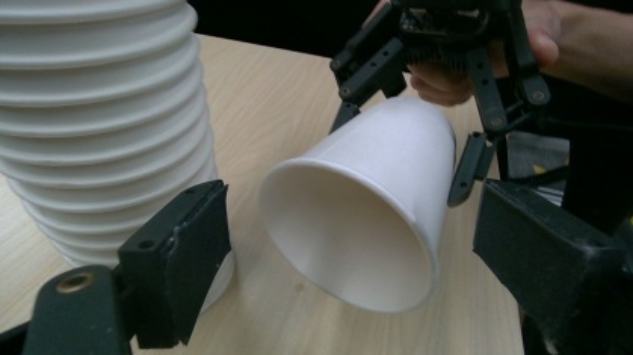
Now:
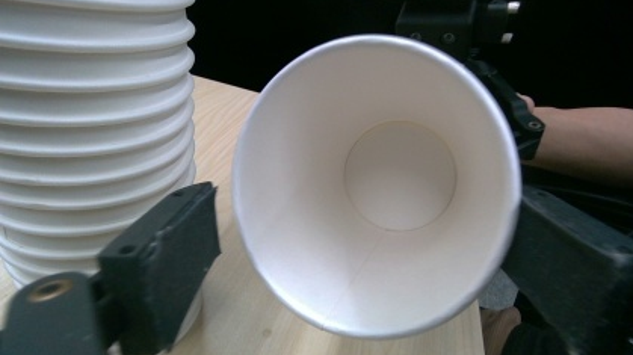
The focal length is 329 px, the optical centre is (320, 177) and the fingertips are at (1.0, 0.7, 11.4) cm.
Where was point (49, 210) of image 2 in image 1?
[77, 189]
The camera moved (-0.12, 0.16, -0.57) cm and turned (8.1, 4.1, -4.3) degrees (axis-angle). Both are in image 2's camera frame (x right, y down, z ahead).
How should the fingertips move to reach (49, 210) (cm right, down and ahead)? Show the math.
Same point in image 1: (77, 189)
Lens distortion: small
Corrected for the turn = (77, 189) rotated by (-8.1, -4.1, 4.3) degrees = (33, 218)
Disparity in x = 33 - 49 = -16 px
Pixels from centre = 33 - 320 = -287 px
Depth = (focal length * move right - pixels from centre * move ahead) / disparity = (329 * (-0.12) - (-287) * (-0.57)) / (-16) = (-39.48 - 163.59) / (-16) = -203.07 / (-16) = 12.7 cm
Right of the camera ≈ -10.6 cm
Down from the camera ≈ 1.3 cm
From the fingertips = (right, down, depth) - fingertips = (-10.6, 1.3, 12.7) - (1.0, 0.7, 11.4) = (-11.6, 0.6, 1.3) cm
Would the fingertips close on that exact spot? no
